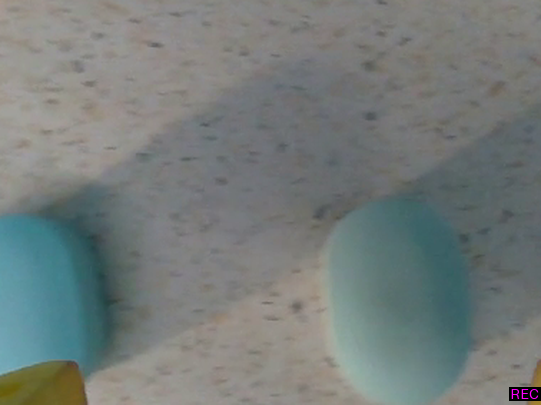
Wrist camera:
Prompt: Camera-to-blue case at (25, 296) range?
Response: 16.5 centimeters

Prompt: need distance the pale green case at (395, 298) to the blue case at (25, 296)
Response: 10.6 centimeters

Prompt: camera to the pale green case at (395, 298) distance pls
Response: 15.7 centimeters

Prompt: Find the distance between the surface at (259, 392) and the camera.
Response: 18.4 centimeters

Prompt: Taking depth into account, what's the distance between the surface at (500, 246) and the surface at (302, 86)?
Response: 8.4 centimeters

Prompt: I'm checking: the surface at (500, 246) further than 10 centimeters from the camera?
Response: yes

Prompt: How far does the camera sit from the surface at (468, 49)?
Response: 18.5 centimeters

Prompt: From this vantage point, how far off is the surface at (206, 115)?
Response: 19.1 centimeters

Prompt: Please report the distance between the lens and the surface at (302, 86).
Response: 18.9 centimeters

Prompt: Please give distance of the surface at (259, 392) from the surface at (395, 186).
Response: 8.1 centimeters

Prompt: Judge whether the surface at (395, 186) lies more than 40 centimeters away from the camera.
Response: no

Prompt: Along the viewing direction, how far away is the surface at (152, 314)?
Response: 18.9 centimeters

